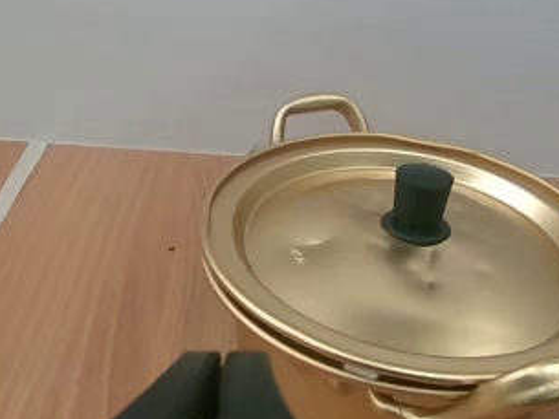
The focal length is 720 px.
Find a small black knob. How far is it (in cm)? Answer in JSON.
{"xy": [418, 224], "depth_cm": 28.0}
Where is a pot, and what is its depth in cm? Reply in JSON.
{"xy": [429, 297], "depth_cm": 25.6}
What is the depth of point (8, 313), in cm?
34.0
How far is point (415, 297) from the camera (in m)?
0.255
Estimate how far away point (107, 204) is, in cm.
43.2
